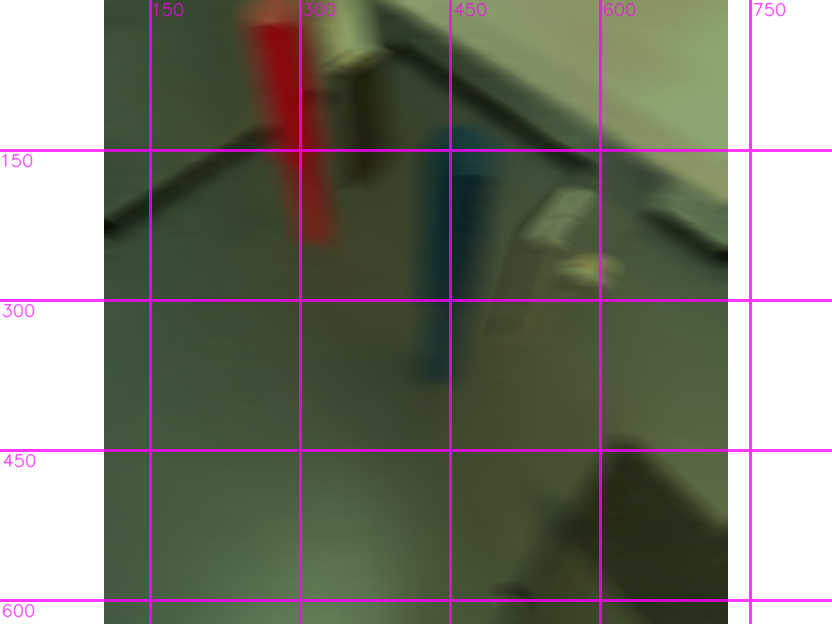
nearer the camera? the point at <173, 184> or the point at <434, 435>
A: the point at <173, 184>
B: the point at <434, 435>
B
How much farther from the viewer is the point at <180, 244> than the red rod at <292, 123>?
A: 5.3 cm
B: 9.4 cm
A
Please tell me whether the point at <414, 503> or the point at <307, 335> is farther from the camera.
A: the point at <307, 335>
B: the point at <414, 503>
A
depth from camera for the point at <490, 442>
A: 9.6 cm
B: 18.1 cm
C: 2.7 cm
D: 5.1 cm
B
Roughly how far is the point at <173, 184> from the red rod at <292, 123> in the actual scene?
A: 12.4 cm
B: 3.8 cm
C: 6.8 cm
A
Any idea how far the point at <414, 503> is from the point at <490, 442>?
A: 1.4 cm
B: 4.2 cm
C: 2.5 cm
B
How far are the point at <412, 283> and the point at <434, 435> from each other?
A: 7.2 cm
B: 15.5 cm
A
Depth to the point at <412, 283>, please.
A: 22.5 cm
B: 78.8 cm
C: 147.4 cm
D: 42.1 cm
A
